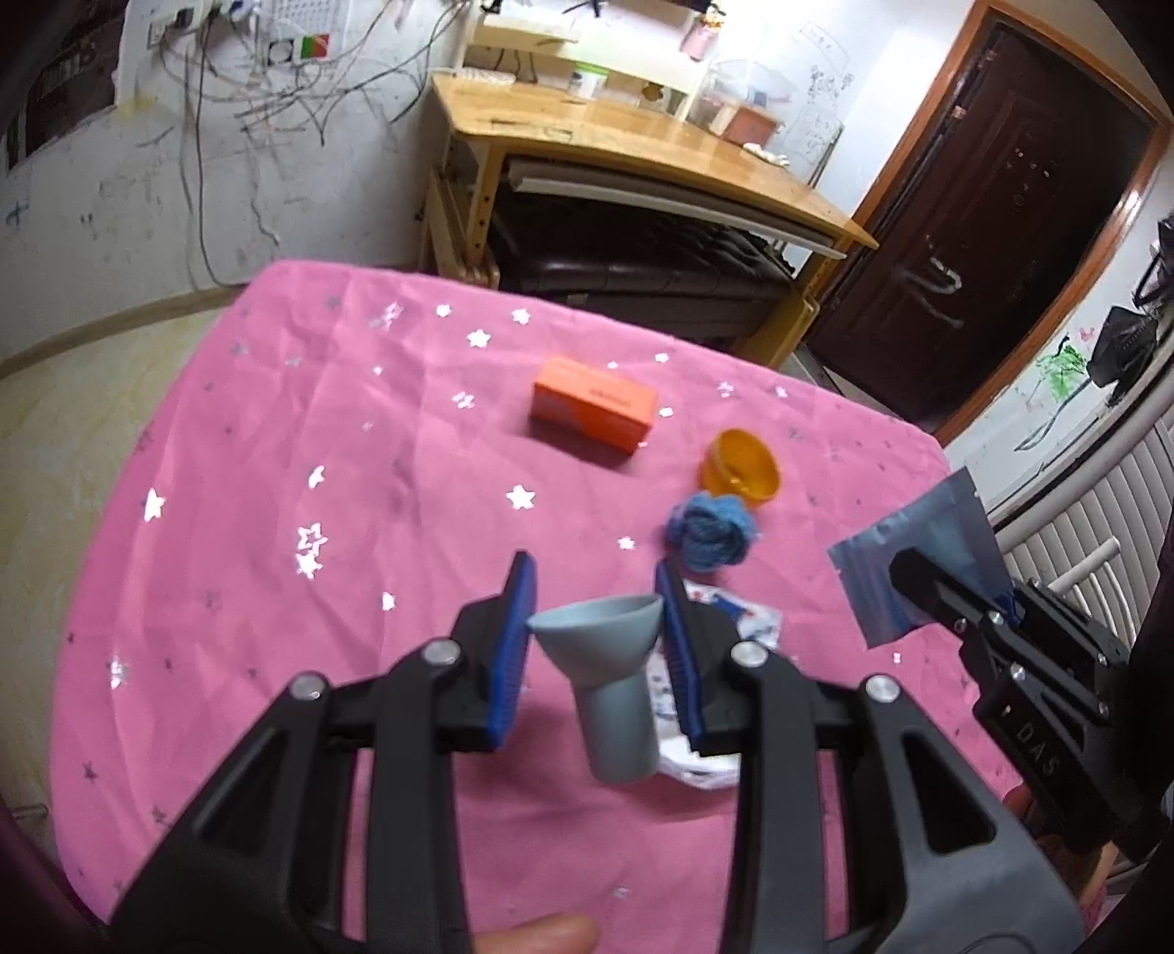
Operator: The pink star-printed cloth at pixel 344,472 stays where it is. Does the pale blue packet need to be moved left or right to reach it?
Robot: left
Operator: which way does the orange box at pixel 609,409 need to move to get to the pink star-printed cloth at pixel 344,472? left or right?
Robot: left
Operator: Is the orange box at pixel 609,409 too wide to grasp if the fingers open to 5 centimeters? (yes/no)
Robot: no
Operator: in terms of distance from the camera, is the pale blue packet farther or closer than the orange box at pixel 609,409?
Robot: closer
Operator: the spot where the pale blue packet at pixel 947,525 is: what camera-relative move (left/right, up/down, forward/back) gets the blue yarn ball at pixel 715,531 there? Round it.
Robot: right: 8 centimeters; up: 0 centimeters; back: 5 centimeters
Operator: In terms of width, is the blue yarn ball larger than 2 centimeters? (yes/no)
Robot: yes
